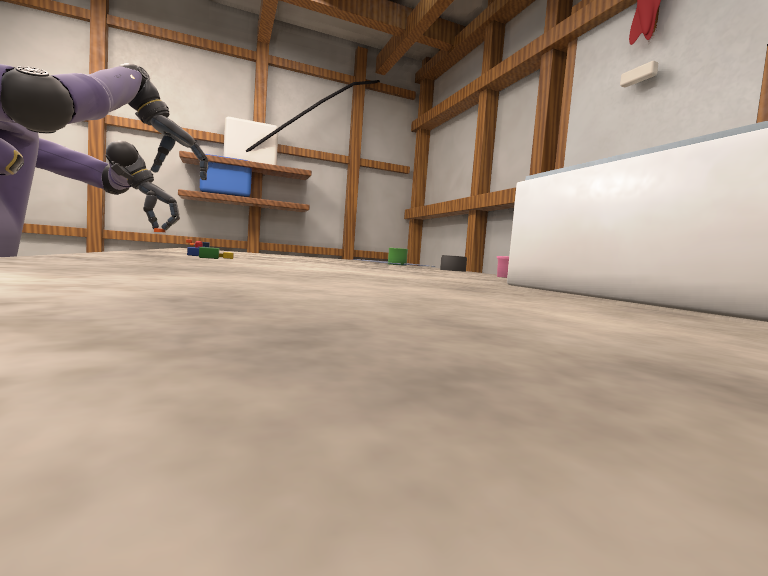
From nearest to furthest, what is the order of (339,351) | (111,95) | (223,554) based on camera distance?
(223,554)
(339,351)
(111,95)

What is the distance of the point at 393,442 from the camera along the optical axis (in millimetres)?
88

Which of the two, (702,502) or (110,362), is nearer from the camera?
(702,502)

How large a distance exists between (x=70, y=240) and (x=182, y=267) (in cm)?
333.7

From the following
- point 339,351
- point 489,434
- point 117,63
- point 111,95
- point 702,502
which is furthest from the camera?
point 117,63

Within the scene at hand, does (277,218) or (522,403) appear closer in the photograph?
(522,403)

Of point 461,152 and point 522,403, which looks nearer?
point 522,403

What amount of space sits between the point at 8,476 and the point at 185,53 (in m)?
4.12

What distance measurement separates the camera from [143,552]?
5.2 cm

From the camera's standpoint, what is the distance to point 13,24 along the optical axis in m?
2.89

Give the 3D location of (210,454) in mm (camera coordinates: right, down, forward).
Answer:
(-34, 32, 77)

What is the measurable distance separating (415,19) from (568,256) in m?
3.07

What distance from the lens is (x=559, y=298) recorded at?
0.57 meters

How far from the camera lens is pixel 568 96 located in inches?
89.65

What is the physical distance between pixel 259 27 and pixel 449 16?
156.6 cm

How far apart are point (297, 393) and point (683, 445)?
10.0 cm

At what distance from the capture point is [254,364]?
0.14 metres

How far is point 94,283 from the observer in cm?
33.5

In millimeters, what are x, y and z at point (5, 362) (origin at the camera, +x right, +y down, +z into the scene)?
(-116, 23, 121)

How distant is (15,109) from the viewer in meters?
0.60

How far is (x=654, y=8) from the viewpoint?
5.787 feet

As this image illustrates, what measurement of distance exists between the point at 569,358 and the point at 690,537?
5.04 inches

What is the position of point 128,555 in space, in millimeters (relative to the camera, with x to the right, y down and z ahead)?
(-33, 34, 51)
